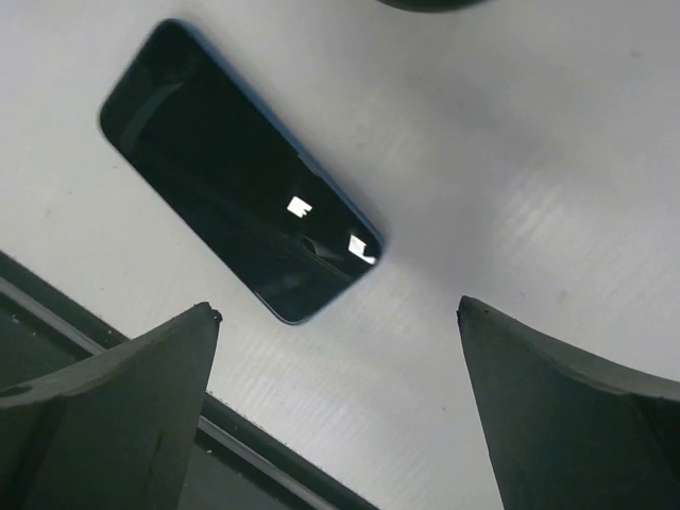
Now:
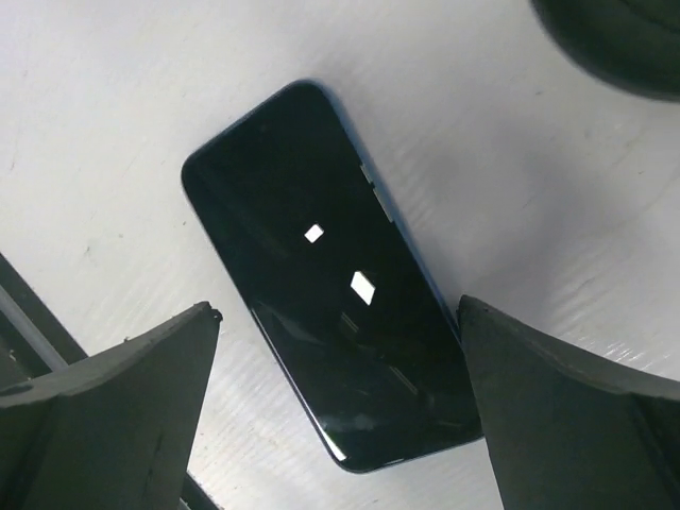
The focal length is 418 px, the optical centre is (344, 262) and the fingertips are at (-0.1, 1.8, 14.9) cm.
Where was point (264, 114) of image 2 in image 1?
[144, 55]
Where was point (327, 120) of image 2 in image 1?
[191, 47]
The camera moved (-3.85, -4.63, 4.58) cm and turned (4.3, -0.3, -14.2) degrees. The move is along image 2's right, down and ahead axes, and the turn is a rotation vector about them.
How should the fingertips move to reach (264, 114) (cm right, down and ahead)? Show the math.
Match in image 1: (144, 55)
Lens distortion: small
Without the rotation = (144, 55) rotated by (-4.3, 0.3, 14.2) degrees = (205, 53)
Parallax in y = 53 - 114 = -61 px
Pixels from centre = 53 - 262 = -209 px
Depth = (focal length * move down - pixels from centre * move ahead) / parallax = (418 * (-4.63) - (-209) * 4.58) / (-61) = (-1935.34 - (-957.22)) / (-61) = -978.12 / (-61) = 16.0 cm
Right of the camera = (x - centre x) * depth / focal length = (264 - 344) * 16.0 / 418 = -3.1 cm
Down from the camera = (y - centre y) * depth / focal length = (114 - 262) * 16.0 / 418 = -5.7 cm
Offset = (right, down, depth) - fingertips = (-3.1, -5.7, 16.0) - (-0.1, 1.8, 14.9) = (-3.0, -7.5, 1.1) cm
Would the fingertips close on that exact spot? no
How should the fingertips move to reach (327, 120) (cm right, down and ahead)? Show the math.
Match in image 1: (191, 47)
Lens distortion: small
Without the rotation = (191, 47) rotated by (-4.3, 0.3, 14.2) degrees = (250, 56)
Parallax in x = 250 - 327 = -77 px
Pixels from centre = 250 - 344 = -94 px
Depth = (focal length * move right - pixels from centre * move ahead) / parallax = (418 * (-3.85) - (-94) * 4.58) / (-77) = (-1609.3 - (-430.52)) / (-77) = -1178.78 / (-77) = 15.3 cm
Right of the camera = (x - centre x) * depth / focal length = (327 - 344) * 15.3 / 418 = -0.6 cm
Down from the camera = (y - centre y) * depth / focal length = (120 - 262) * 15.3 / 418 = -5.2 cm
Offset = (right, down, depth) - fingertips = (-0.6, -5.2, 15.3) - (-0.1, 1.8, 14.9) = (-0.5, -7.0, 0.4) cm
Would the fingertips close on that exact spot? no
